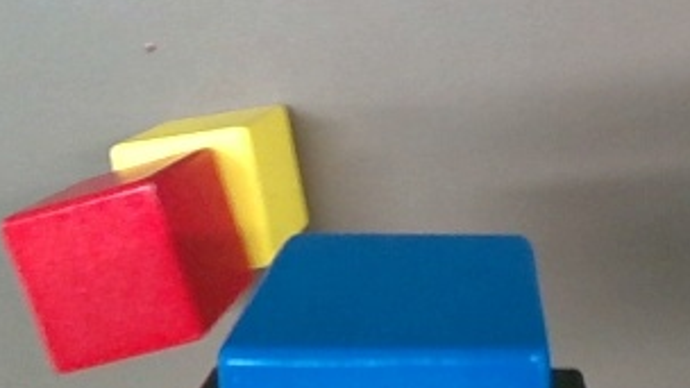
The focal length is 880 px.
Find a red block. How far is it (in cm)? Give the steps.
Location: (128, 259)
Opposite edges: (28, 295), (236, 229)
Size in pixels = √((236 − 28)² + (295 − 229)²) = 218 px
Actual size ≈ 6.5 cm
Depth = focal length × actual size ÷ size in pixels = 880 × 6.5 ÷ 218 = 26.2 cm
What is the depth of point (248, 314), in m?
0.141
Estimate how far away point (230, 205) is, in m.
0.298
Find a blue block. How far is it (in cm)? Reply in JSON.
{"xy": [386, 361], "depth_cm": 12.8}
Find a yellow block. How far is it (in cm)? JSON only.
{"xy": [250, 141], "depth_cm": 29.7}
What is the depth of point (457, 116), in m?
0.336
